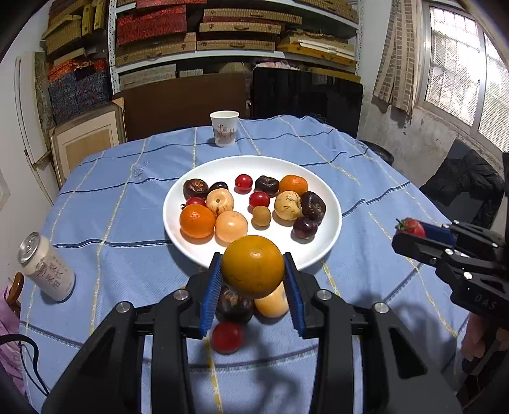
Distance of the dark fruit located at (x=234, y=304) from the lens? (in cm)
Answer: The depth is 17.8 centimeters.
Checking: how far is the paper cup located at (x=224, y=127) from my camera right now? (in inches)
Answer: Its depth is about 17.4 inches.
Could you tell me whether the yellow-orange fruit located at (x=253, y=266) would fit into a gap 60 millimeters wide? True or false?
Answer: True.
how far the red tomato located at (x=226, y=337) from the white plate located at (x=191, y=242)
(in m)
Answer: Roughly 0.127 meters.
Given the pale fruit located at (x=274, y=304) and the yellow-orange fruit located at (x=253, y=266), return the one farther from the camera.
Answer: Looks like the pale fruit.
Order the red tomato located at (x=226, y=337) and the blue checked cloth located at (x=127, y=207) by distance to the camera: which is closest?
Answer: It's the red tomato.
